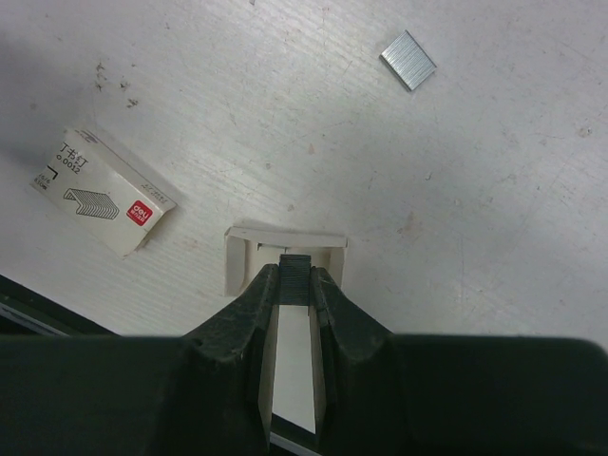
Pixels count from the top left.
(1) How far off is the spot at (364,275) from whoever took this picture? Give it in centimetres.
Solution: about 17.2cm
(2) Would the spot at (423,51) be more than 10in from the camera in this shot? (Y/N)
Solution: N
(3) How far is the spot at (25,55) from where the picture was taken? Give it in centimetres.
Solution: about 15.7cm
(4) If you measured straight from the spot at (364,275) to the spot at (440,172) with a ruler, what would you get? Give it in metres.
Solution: about 0.056m
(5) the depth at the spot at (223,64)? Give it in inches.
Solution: about 5.9in
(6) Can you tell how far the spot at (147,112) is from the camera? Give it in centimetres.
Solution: about 15.9cm
